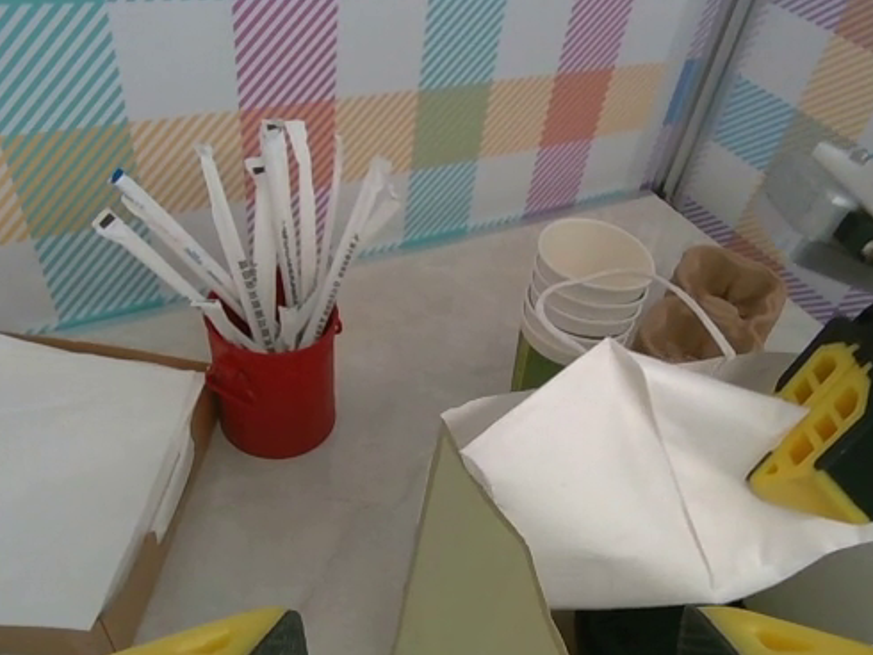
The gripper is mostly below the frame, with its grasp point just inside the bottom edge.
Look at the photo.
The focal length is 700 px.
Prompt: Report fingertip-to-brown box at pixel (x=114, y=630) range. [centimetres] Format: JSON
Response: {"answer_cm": 39.0}

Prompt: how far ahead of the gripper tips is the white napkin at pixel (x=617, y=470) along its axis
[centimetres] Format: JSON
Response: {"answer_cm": 14.2}

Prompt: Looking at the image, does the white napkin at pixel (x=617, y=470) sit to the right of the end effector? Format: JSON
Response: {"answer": true}

